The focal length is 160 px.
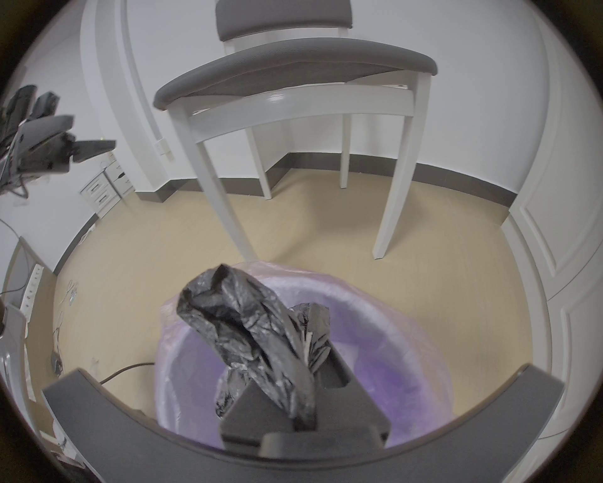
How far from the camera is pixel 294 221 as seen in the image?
569 mm

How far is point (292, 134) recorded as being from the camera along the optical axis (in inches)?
27.82

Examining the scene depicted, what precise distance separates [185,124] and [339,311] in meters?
0.291

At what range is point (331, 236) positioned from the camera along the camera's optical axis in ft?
1.644

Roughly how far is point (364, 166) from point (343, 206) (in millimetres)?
297

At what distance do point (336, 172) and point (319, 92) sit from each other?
0.657m

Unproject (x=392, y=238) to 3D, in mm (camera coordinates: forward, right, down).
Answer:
(464, 281, -13)

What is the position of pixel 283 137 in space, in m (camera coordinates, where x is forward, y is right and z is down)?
(0.723, -0.089, -0.518)

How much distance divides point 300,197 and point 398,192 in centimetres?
43.9

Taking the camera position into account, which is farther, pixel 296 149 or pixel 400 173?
pixel 296 149

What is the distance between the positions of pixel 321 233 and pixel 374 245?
0.545ft

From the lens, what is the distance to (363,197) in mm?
610

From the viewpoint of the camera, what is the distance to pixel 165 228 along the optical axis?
67.3cm

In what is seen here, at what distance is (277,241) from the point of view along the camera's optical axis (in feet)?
1.700

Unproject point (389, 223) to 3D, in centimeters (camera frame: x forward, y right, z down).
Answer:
(33.1, 19.5, -4.1)

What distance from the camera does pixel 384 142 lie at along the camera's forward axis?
59.4 centimetres

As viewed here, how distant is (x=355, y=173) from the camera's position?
29.18 inches

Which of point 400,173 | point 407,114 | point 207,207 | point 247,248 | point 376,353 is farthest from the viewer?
point 207,207

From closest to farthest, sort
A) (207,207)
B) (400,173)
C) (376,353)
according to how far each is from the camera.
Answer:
(376,353)
(400,173)
(207,207)

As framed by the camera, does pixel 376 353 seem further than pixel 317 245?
No

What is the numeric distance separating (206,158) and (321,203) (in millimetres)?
462

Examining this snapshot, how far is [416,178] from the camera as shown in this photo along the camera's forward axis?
0.646 metres
